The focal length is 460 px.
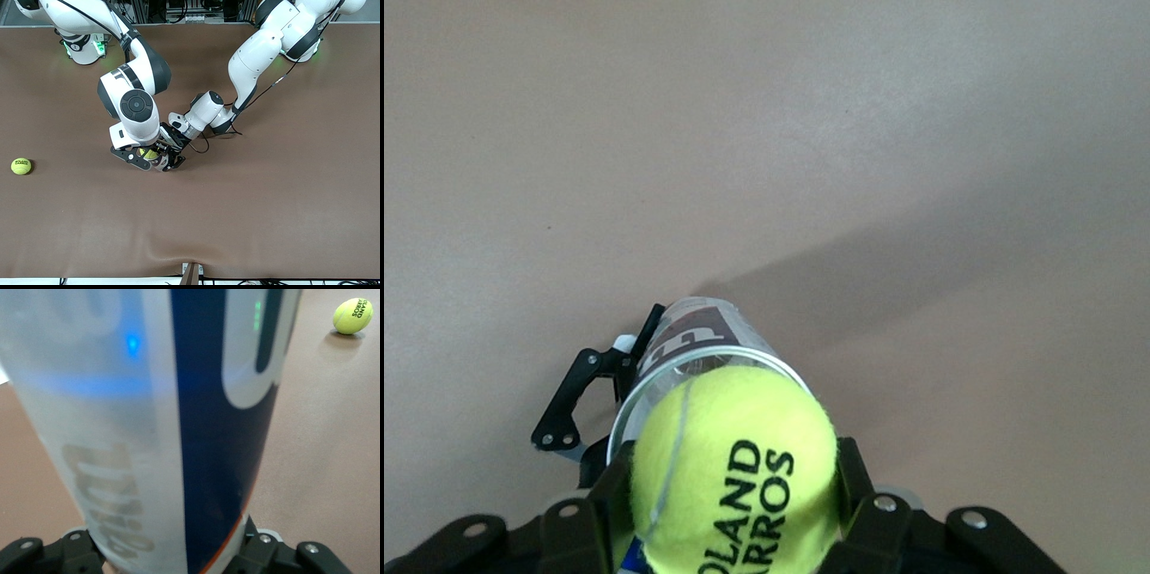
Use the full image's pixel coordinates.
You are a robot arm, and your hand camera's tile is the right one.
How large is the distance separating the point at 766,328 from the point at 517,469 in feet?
0.730

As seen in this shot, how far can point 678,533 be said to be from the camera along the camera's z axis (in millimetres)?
123

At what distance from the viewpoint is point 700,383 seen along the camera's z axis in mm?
144

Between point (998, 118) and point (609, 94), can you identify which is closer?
point (609, 94)

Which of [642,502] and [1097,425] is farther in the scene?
[1097,425]

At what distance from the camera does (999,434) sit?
0.405m

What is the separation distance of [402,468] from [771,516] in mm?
362

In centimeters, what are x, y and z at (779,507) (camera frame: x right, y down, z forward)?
(0.3, 5.9, 12.4)

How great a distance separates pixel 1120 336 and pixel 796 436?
410 millimetres

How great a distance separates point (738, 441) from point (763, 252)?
24.1cm

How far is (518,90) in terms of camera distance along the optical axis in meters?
0.321

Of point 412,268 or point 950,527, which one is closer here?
point 950,527

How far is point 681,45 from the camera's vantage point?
13.01 inches

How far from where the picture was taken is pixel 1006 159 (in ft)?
1.222

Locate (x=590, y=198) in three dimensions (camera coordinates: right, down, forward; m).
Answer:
(-0.131, -0.066, 0.337)

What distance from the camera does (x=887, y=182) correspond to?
36.3 cm

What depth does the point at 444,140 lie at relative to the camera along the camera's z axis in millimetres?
319
